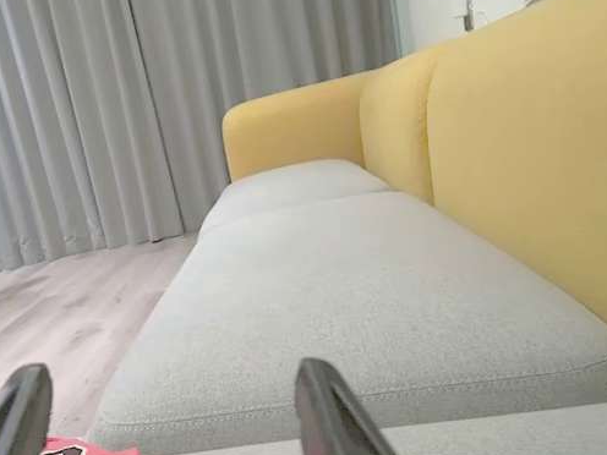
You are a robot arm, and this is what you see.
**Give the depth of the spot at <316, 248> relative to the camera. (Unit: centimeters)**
The spot at <316, 248> sits about 102.0 centimeters away.

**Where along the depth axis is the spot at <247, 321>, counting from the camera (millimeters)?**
That's 725 millimeters.

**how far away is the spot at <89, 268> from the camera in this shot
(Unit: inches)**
125.6 inches or so.

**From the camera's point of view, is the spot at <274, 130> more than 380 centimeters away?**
no

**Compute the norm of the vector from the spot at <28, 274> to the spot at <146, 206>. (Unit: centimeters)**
Straight line: 82.9 centimeters.

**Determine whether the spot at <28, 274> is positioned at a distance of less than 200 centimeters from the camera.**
no

